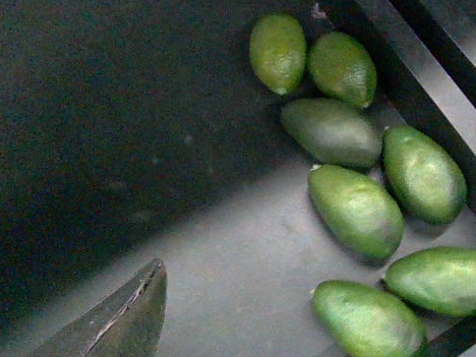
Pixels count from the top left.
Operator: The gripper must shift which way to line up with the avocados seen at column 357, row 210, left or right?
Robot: right
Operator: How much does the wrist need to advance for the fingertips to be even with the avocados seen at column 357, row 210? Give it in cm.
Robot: 19.7cm
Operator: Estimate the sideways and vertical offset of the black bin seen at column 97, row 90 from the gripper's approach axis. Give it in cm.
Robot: 21.8cm left, 5.3cm down
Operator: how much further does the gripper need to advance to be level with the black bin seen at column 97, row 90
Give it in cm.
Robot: 33.3cm
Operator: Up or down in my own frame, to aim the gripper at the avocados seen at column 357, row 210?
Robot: down
